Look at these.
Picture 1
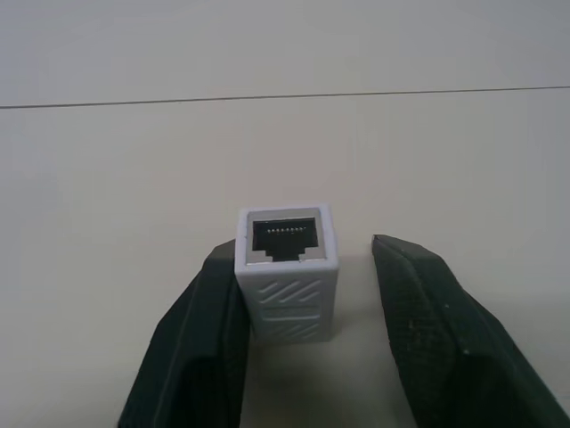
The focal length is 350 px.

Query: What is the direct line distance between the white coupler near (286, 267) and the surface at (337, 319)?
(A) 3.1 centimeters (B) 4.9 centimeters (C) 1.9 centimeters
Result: (A) 3.1 centimeters
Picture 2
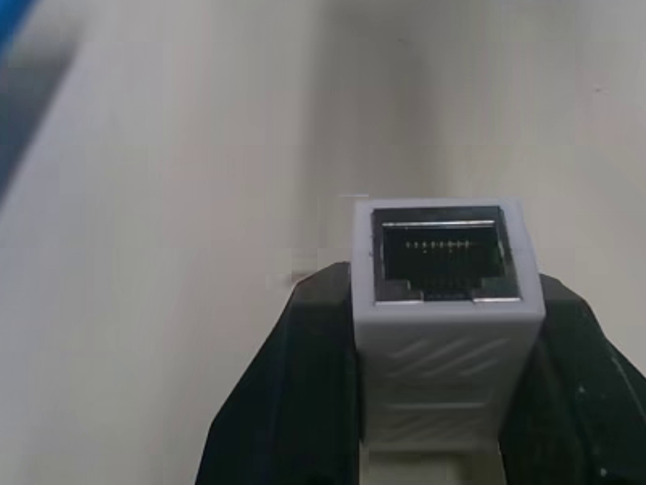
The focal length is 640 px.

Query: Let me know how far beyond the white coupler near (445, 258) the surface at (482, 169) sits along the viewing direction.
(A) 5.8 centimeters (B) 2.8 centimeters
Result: (A) 5.8 centimeters
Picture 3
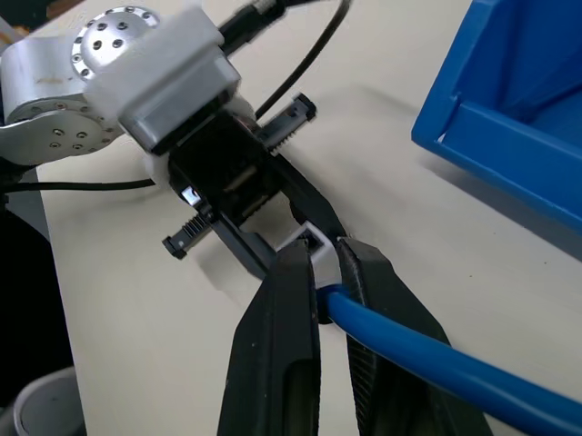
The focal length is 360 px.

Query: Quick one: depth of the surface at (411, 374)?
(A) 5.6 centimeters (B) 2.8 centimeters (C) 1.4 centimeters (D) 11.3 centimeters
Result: (A) 5.6 centimeters
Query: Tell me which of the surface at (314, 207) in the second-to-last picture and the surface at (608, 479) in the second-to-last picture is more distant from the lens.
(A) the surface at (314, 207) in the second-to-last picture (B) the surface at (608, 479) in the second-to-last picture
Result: (A) the surface at (314, 207) in the second-to-last picture
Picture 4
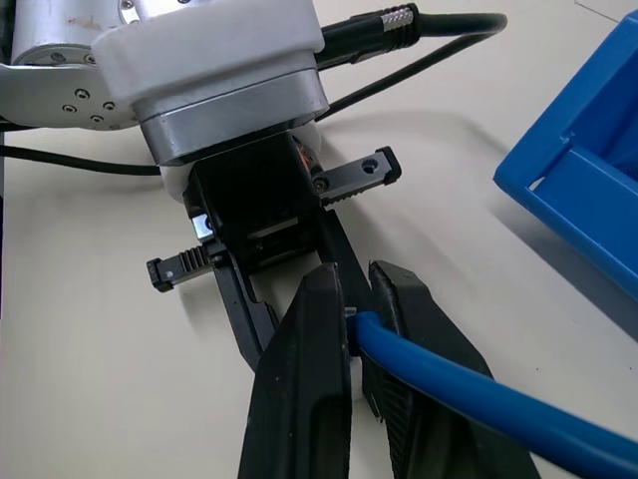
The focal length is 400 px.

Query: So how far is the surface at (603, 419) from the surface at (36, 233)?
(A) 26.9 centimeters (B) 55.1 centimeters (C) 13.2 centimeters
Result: (A) 26.9 centimeters
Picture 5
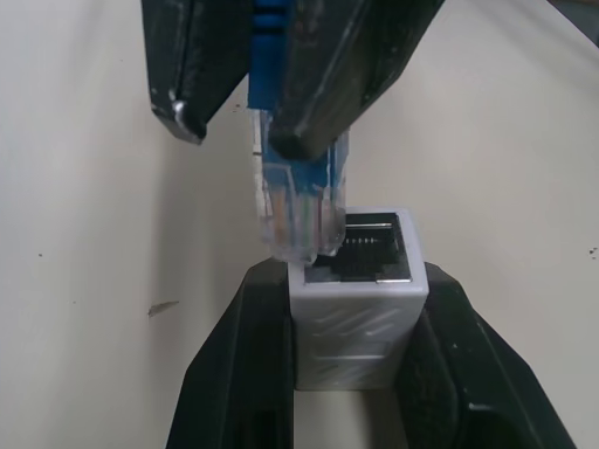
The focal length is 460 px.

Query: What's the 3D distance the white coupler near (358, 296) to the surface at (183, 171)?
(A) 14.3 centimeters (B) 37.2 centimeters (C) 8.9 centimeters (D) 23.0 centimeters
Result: (C) 8.9 centimeters
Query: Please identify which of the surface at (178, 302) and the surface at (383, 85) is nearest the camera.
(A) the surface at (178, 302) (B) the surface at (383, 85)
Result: (B) the surface at (383, 85)
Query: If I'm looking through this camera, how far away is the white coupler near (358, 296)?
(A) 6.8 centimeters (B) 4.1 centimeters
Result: (A) 6.8 centimeters
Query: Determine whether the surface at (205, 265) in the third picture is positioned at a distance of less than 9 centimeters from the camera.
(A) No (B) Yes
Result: (A) No
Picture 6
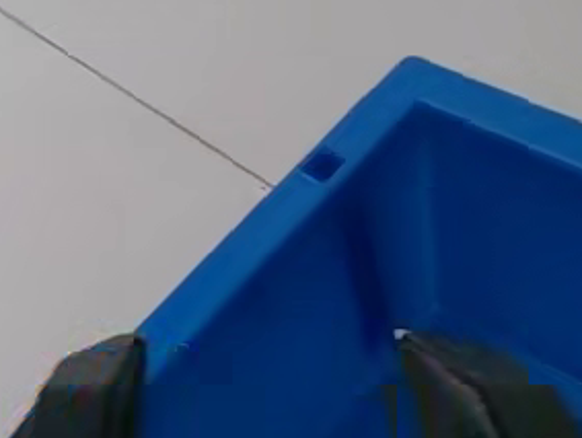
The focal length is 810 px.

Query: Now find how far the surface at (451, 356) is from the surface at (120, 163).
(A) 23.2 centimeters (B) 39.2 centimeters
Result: (A) 23.2 centimeters
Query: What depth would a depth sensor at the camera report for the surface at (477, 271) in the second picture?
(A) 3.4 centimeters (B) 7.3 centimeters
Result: (B) 7.3 centimeters
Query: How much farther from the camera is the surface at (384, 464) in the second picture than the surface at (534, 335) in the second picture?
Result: 2.1 centimeters.
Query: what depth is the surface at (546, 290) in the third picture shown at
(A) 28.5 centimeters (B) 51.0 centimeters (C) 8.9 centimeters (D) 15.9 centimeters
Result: (D) 15.9 centimeters
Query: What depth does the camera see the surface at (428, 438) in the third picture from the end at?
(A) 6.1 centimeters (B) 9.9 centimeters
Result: (A) 6.1 centimeters
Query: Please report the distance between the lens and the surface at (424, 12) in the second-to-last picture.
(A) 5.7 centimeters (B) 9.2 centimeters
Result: (A) 5.7 centimeters
